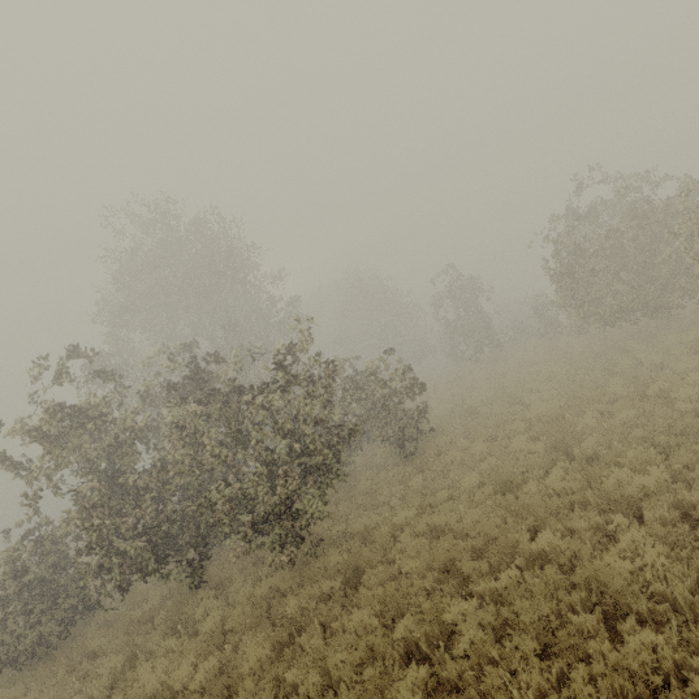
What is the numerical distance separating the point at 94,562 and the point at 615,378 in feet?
53.3

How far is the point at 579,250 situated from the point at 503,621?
1637cm

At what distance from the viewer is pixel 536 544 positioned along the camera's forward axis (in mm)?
7083

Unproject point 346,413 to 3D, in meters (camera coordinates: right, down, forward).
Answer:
(-0.14, 2.25, 14.38)

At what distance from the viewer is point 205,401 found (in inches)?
408

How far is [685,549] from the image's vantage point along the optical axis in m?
6.10

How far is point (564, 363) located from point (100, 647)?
773 inches

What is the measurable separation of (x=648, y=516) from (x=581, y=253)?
1421cm

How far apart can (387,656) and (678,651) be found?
3.27m

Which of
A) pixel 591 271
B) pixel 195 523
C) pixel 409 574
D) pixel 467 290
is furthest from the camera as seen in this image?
pixel 467 290

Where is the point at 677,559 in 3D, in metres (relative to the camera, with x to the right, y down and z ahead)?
(4.42, 2.86, 5.81)

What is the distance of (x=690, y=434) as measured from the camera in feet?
28.4

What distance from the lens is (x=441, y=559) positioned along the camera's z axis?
728 centimetres

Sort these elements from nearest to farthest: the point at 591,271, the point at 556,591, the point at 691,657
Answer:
the point at 691,657 < the point at 556,591 < the point at 591,271

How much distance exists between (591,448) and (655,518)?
329 cm

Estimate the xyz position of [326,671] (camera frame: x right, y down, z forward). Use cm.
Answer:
(-37, 490, 607)

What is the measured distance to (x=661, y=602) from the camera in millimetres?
5268

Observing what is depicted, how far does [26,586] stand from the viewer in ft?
36.4

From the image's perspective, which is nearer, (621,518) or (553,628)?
(553,628)

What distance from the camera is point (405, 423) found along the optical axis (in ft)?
47.6

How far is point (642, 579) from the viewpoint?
5.30 metres

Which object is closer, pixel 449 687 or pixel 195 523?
pixel 449 687

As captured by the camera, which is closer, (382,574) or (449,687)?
(449,687)
